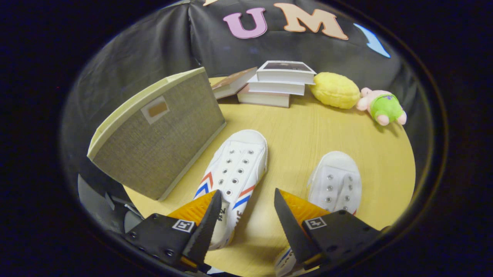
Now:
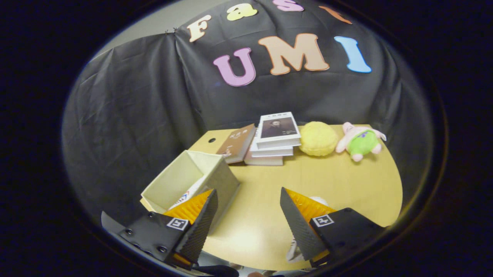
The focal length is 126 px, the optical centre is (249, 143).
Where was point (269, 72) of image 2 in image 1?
[282, 28]
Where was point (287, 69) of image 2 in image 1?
[302, 28]
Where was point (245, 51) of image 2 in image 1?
[259, 10]
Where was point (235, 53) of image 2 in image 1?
[247, 11]
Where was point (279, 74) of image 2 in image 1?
[293, 31]
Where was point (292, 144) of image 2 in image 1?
[304, 81]
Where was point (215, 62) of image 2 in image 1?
[224, 18]
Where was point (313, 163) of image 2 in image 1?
[328, 113]
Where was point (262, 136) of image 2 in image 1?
[265, 68]
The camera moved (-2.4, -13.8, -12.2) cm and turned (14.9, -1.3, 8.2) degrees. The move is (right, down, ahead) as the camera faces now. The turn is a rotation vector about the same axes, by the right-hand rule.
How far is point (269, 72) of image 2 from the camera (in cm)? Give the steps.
Same point in image 1: (282, 28)
Lens distortion: too large to triangulate
Depth ≈ 68.4 cm
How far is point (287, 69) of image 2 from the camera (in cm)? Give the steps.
Same point in image 1: (302, 28)
Lens distortion: too large to triangulate
Depth ≈ 62.0 cm
